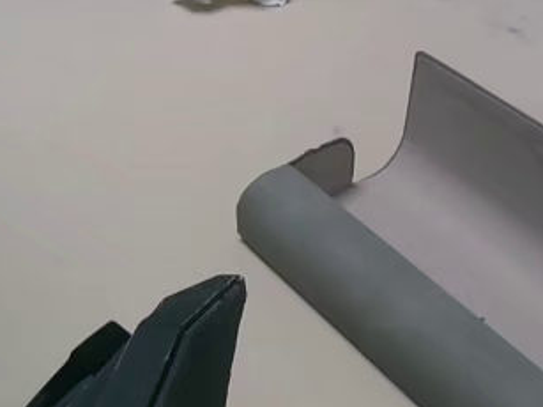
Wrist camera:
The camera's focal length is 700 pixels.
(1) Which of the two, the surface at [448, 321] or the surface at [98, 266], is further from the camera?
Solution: the surface at [98, 266]
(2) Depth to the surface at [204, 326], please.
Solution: 10.4 centimetres
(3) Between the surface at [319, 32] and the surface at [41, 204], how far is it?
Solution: 18.5 centimetres
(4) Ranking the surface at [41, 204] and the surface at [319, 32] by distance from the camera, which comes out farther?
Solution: the surface at [319, 32]
